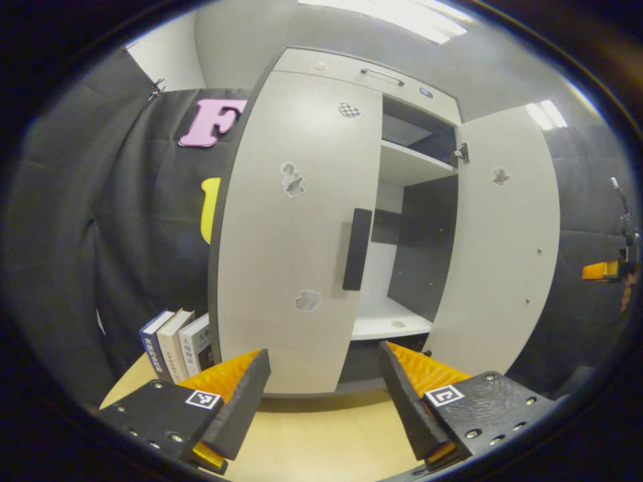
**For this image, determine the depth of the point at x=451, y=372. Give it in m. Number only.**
0.084

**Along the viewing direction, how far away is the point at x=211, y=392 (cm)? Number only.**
7.2

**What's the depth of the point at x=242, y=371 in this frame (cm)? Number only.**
10.2

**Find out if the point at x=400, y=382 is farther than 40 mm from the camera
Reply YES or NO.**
YES

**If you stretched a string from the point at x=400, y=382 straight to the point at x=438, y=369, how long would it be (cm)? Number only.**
2.7

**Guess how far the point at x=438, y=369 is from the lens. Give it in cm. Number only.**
9.1

